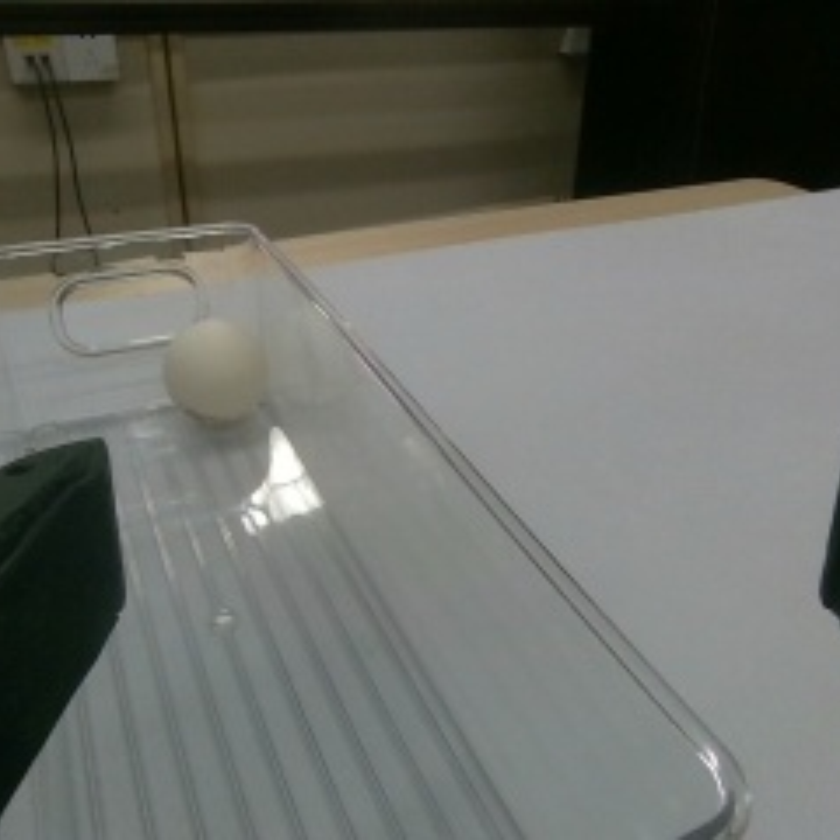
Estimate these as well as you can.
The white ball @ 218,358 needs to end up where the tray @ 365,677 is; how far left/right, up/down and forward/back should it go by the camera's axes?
59 mm right, 93 mm down, 85 mm back
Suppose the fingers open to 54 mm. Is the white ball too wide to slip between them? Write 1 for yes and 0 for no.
0
